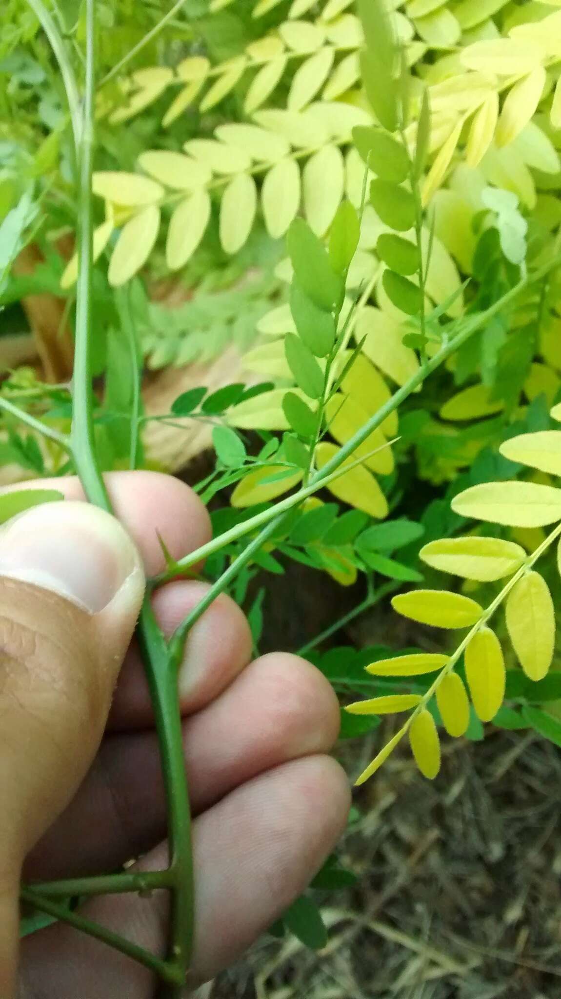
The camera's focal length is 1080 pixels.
1. Find the distance between the yellow leaflet @ (x=531, y=625) and the small oval leaflet @ (x=474, y=557).
19 millimetres
2. Point (x=384, y=325) farther than point (x=538, y=449) by?
Point (x=384, y=325) sits 88 millimetres further back.
3. What is the distance between the camera and point (x=120, y=814)?
326 millimetres.
4. For this image, is the camera closer to point (x=200, y=172) or not, when compared with the small oval leaflet @ (x=474, y=557)? (yes/no)
no
5. Let me check the distance from point (x=538, y=449) to point (x=384, y=325).
My estimate is 101 millimetres.
6. What is the distance between point (x=200, y=172) and point (x=120, y=814), measured point to point?
My estimate is 203 millimetres.
7. depth from camera for the yellow leaflet @ (x=531, y=625)
Approximately 240 millimetres.
